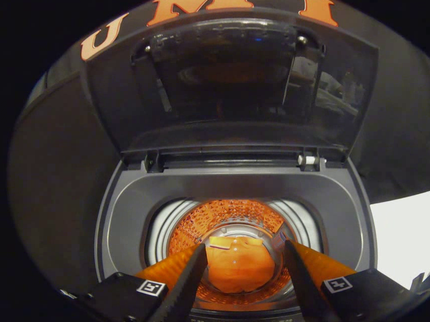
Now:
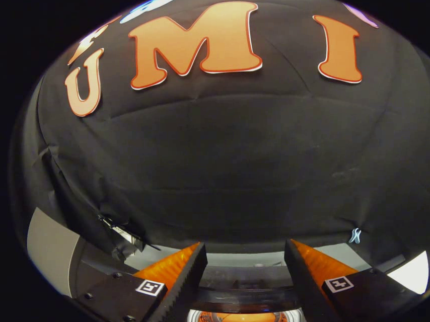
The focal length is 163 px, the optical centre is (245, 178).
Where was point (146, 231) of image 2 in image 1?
hidden
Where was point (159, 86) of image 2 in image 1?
[172, 23]
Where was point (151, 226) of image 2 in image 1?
hidden
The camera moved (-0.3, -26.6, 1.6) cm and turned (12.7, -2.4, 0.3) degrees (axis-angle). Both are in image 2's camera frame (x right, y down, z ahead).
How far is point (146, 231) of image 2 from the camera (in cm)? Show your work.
Match in image 1: hidden, so can't triangulate
Depth: about 88.4 cm
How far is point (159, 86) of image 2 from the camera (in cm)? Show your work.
Match in image 1: (172, 23)
Lens distortion: too large to triangulate
Depth: about 34.3 cm
